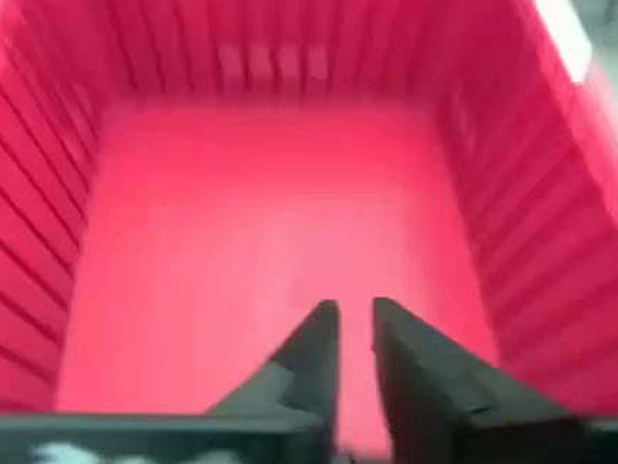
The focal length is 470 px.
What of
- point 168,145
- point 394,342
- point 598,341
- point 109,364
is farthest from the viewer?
point 168,145

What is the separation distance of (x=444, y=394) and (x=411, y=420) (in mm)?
16

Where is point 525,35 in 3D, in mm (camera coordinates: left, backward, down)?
(-182, -389, -165)

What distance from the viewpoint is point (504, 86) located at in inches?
16.56

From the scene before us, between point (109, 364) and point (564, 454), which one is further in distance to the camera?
point (109, 364)

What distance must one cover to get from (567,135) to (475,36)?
180 mm

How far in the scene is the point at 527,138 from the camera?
385 mm

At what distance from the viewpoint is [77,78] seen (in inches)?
17.42

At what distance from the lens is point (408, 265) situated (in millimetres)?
463

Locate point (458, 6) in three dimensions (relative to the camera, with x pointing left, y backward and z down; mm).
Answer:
(-147, -456, -222)

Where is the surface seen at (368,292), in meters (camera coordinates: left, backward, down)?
(-0.056, -0.437, 0.058)

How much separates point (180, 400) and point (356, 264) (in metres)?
0.202

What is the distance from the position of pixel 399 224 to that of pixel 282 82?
0.204 m

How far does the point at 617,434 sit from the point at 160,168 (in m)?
0.500

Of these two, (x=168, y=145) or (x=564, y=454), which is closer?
(x=564, y=454)

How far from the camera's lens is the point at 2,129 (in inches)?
12.08

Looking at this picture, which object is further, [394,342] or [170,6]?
[170,6]

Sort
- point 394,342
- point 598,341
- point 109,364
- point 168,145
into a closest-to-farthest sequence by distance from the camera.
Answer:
point 394,342
point 598,341
point 109,364
point 168,145

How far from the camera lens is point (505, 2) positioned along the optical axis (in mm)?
416

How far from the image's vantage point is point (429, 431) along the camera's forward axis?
2.62 inches

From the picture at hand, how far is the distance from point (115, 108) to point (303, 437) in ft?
1.793

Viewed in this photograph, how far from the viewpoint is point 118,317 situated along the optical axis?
40.6 cm

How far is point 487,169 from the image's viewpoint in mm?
447
